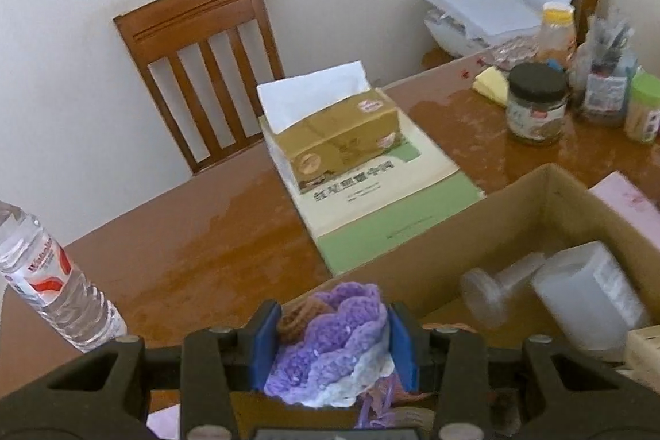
**Which vertical edge of the picture, left or right, is furthest from the open cardboard box @ [645, 251]?
A. left
B. right**
A.

**A hand reaching in from which edge of the photo is more likely to knock the open cardboard box @ [645, 251], right or left?
A. right
B. left**
A.

